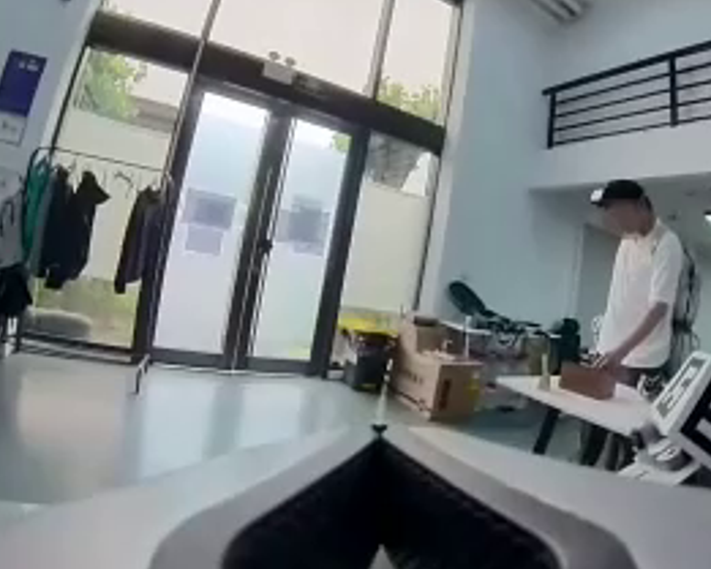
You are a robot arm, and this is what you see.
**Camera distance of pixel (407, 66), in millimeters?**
3831 millimeters.

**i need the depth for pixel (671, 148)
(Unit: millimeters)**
2902 millimeters.

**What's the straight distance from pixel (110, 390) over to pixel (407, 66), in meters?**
3.885 meters.

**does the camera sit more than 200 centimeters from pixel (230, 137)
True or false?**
True.

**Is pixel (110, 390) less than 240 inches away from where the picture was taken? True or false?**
True.

